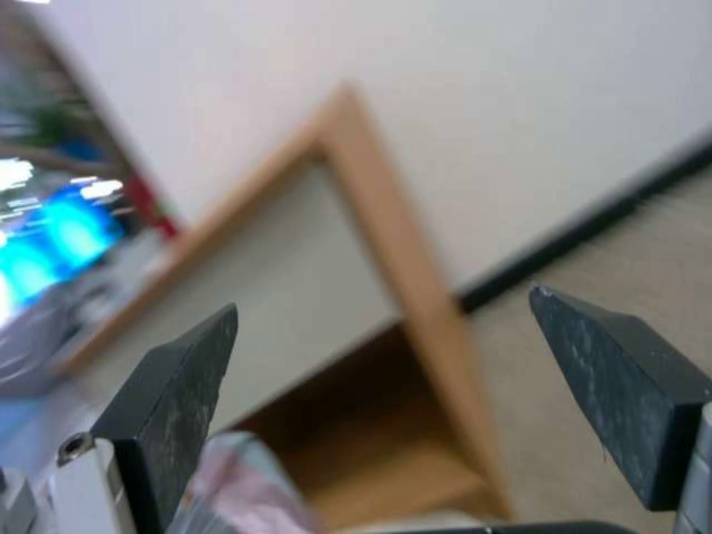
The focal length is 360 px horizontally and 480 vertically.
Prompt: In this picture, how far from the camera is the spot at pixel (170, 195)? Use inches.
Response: 28.8 in.

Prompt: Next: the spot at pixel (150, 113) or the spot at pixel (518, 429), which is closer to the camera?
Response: The spot at pixel (518, 429).

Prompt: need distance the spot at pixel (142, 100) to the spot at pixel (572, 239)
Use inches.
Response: 34.7 in.

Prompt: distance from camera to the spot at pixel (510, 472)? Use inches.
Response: 20.8 in.

